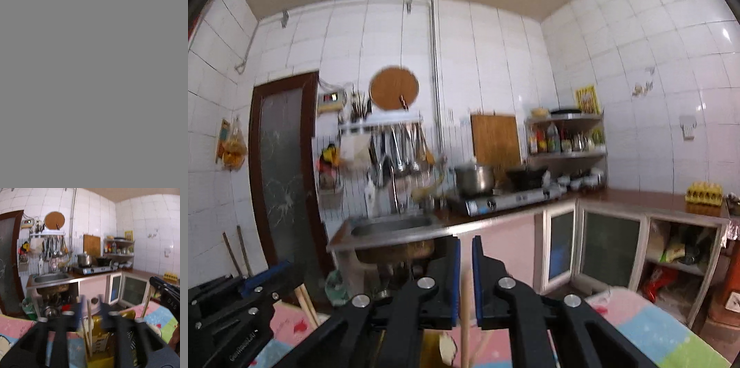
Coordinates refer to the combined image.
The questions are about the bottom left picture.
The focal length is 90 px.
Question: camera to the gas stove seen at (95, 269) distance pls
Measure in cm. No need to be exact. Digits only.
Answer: 123

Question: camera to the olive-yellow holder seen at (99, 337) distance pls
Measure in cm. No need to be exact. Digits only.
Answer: 17

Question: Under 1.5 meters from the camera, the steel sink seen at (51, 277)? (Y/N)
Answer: Y

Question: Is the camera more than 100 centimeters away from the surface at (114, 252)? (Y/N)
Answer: Y

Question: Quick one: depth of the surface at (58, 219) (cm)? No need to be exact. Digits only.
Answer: 115

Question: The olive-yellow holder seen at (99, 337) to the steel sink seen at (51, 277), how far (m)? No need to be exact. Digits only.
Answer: 1.05

